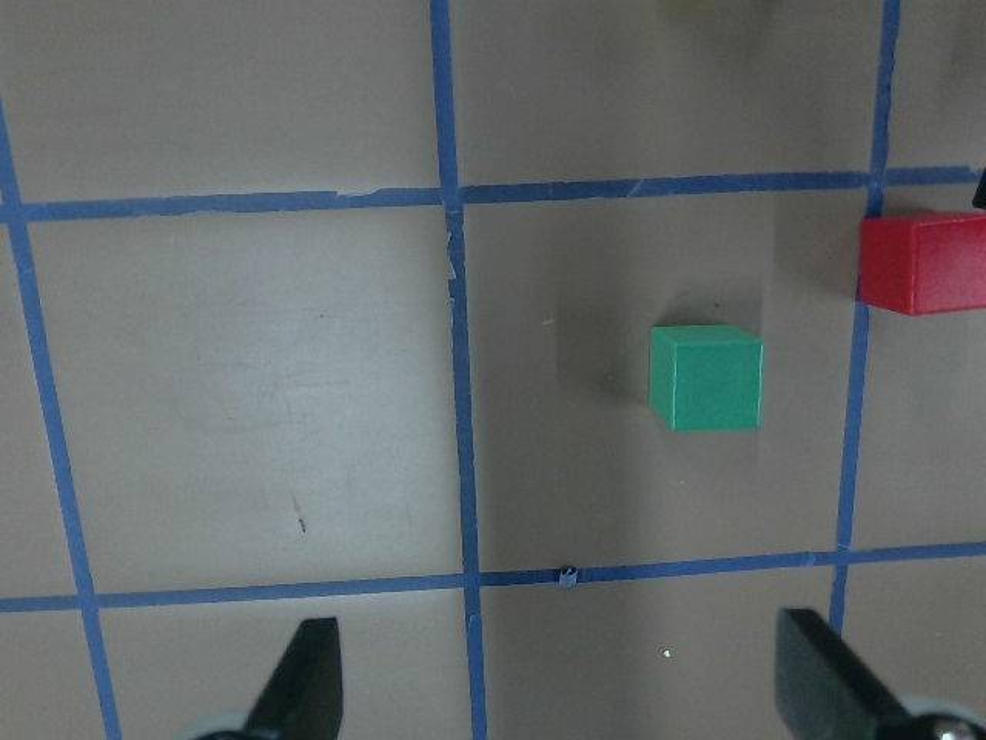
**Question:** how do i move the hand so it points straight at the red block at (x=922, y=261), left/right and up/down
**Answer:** right by 20.8 centimeters, then up by 9.3 centimeters

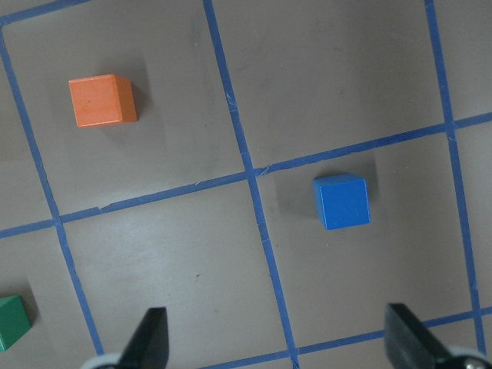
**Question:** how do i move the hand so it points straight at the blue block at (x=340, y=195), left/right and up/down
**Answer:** right by 8.6 centimeters, then up by 2.6 centimeters

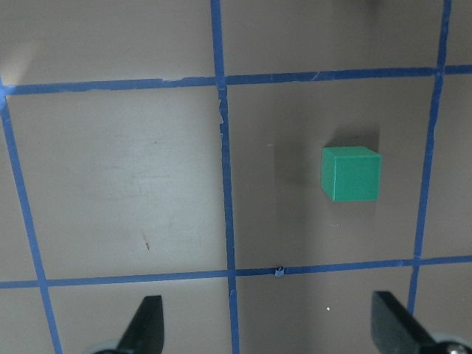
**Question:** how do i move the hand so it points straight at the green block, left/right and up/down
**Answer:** right by 10.7 centimeters, then up by 4.5 centimeters

